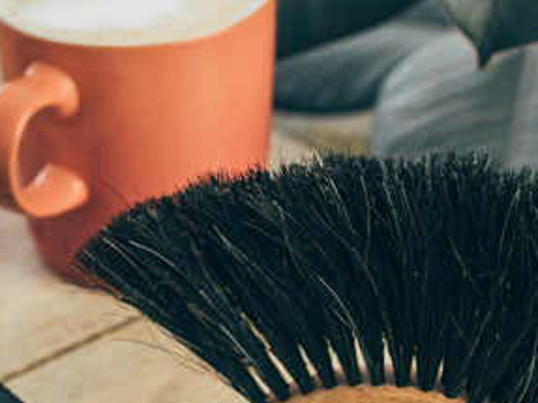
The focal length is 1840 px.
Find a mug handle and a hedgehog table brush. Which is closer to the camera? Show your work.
Mug handle: at (8, 143), depth: about 52.9 cm
Hedgehog table brush: at (432, 336), depth: about 45.3 cm
Depths: 45.3 < 52.9
Closer to the camera: hedgehog table brush
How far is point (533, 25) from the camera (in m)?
0.536
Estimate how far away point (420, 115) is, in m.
0.648
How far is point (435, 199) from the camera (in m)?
0.459
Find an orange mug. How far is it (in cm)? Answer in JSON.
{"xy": [122, 77], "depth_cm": 54.0}
